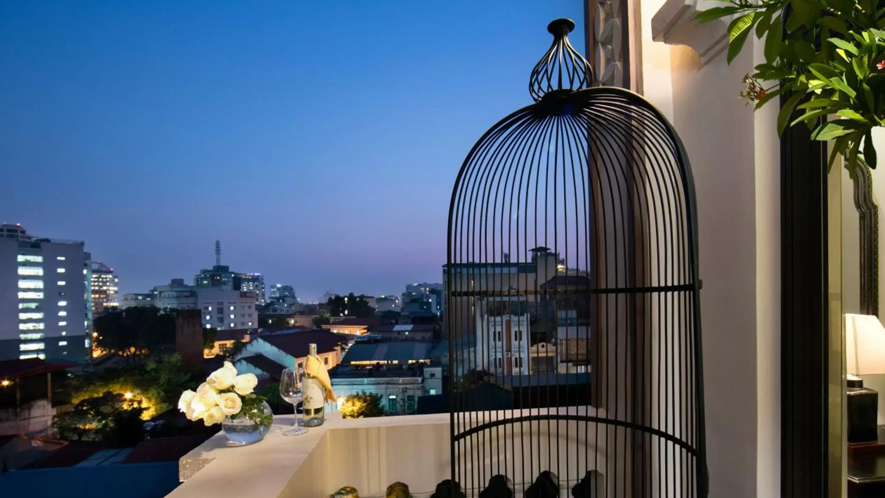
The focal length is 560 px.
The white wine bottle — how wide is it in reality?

Roughly 0.07 meters

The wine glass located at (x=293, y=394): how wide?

Roughly 0.07 meters

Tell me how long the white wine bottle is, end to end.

Roughly 0.28 meters

